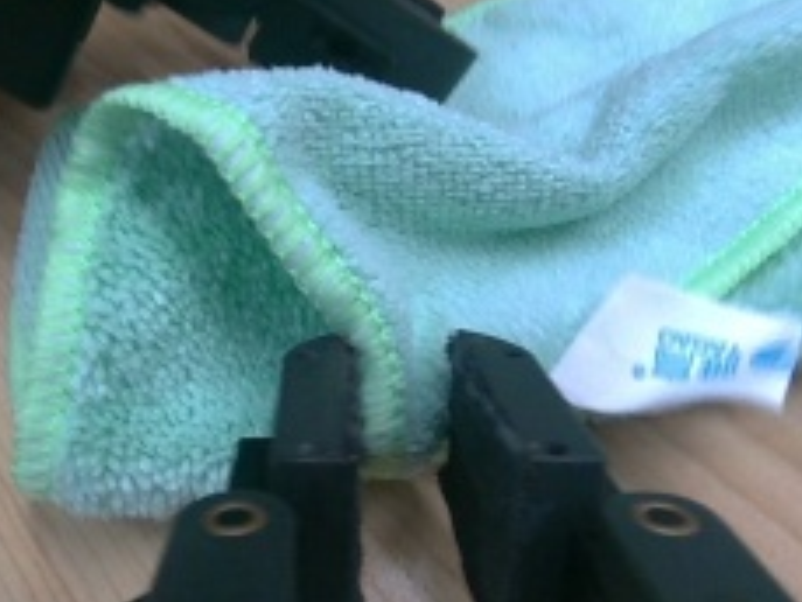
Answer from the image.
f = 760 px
Q: From where the camera sits, is the white tag closer or farther than the towel near (758, 117)?
A: Closer
Q: Going by the picture alone, is the towel near (758, 117) up or down from the white tag? One word.
A: Up
Q: Based on the photo, is the white tag too wide to grip with fingers that open to 0.033 meters? Reply YES or NO.
A: NO
Q: If the camera stays put, does the towel near (758, 117) need to go right or left to end up horizontally centred?
A: Left
